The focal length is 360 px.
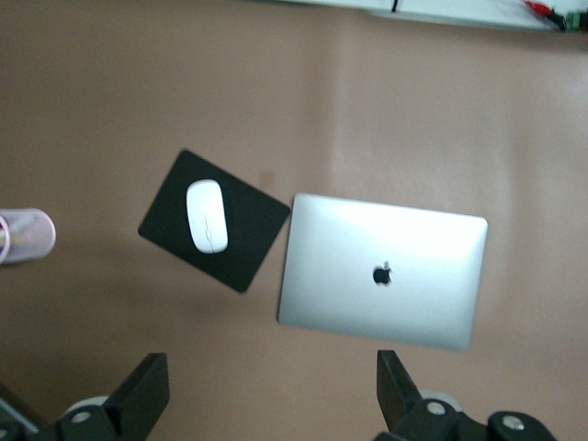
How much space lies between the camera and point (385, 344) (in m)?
0.570

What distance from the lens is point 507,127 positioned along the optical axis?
0.553 meters

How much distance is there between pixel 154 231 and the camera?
0.586 m

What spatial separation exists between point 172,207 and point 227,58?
25.8 centimetres

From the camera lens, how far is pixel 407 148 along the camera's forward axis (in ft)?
1.842

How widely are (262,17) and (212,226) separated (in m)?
0.345

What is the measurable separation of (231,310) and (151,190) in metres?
0.237

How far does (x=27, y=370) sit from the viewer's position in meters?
0.603

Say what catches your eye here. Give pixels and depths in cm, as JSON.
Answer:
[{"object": "shut laptop", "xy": [385, 272], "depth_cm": 56.1}, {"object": "mouse", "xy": [206, 215], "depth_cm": 55.8}]

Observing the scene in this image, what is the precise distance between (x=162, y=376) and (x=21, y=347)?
25.06 inches

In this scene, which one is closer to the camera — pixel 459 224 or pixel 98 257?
pixel 459 224

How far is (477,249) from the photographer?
1.814 feet

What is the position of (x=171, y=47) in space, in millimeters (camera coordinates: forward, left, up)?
(578, 205, 290)

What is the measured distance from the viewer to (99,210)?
23.26 inches

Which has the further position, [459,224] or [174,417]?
[174,417]

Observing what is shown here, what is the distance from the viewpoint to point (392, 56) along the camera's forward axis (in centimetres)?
56.0

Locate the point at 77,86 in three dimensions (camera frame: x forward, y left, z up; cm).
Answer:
(58.8, 36.5, 22.9)
